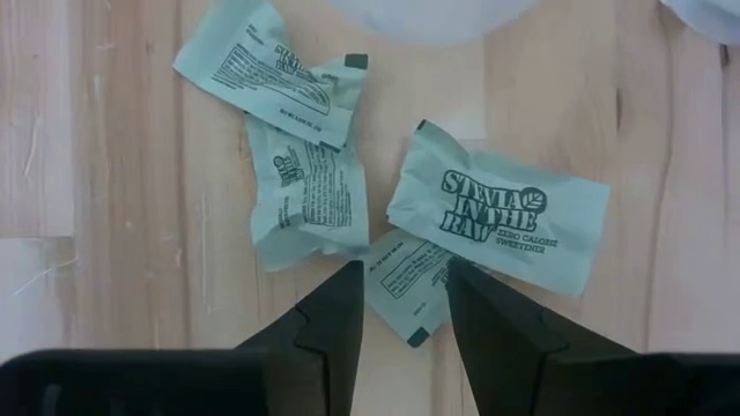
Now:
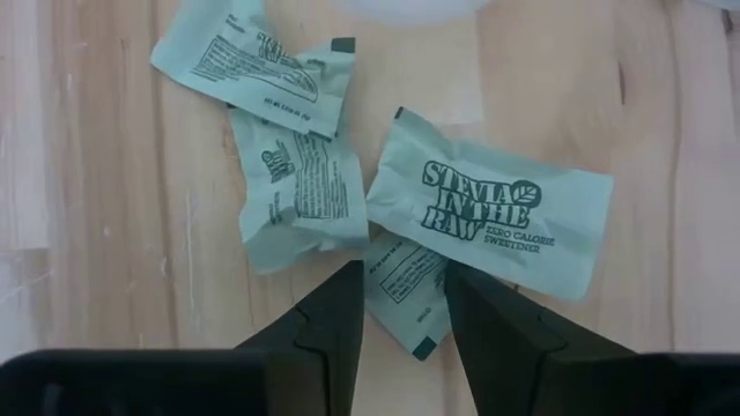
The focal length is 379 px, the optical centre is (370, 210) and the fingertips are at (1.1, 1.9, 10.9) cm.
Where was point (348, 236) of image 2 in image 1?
[350, 243]
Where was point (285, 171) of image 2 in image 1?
[294, 176]
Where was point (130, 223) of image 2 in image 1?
[149, 218]
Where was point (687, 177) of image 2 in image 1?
[674, 194]
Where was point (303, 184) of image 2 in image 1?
[311, 191]
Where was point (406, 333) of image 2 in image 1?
[402, 325]
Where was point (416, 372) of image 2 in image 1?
[409, 359]
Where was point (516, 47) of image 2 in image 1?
[520, 69]
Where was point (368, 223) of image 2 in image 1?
[369, 231]
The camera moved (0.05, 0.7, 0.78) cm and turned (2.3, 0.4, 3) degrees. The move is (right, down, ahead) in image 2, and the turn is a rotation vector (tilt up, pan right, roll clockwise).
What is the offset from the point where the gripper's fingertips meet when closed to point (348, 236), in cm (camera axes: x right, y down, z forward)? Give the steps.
Match in image 1: (350, 243)
Lens distortion: small
Without the rotation = (350, 243) rotated by (-2.3, -0.4, -3) degrees = (349, 259)
Parallax in y = 259 - 236 = 23 px
Pixels from centre = 259 - 210 = 49 px
Depth = (focal length × move down - pixels from centre × move ahead) / parallax = (379 × 0.7 - 49 × 0.78) / 23 = (265.3 - 38.22) / 23 = 227.08 / 23 = 9.9 cm
Right of the camera = (x - centre x) × depth / focal length = (348 - 370) × 9.9 / 379 = -0.6 cm
Down from the camera = (y - centre y) × depth / focal length = (236 - 210) × 9.9 / 379 = 0.7 cm
Offset = (right, down, depth) - fingertips = (-0.6, 0.7, 9.9) - (1.1, 1.9, 10.9) = (-1.7, -1.2, -1.0) cm
Between the fingers? maybe
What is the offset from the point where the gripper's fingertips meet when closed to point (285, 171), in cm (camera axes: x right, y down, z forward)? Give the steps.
Match in image 1: (294, 176)
Lens distortion: small
Without the rotation = (294, 176) rotated by (-2.3, -0.4, -3) degrees = (290, 195)
Parallax in y = 195 - 171 = 24 px
Pixels from centre = 195 - 210 = -15 px
Depth = (focal length × move down - pixels from centre × move ahead) / parallax = (379 × 0.7 - (-15) × 0.78) / 24 = (265.3 - (-11.7)) / 24 = 277 / 24 = 11.5 cm
Right of the camera = (x - centre x) × depth / focal length = (285 - 370) × 11.5 / 379 = -2.6 cm
Down from the camera = (y - centre y) × depth / focal length = (171 - 210) × 11.5 / 379 = -1.2 cm
Offset = (right, down, depth) - fingertips = (-2.6, -1.2, 11.5) - (1.1, 1.9, 10.9) = (-3.7, -3.1, 0.6) cm
Between the fingers? no
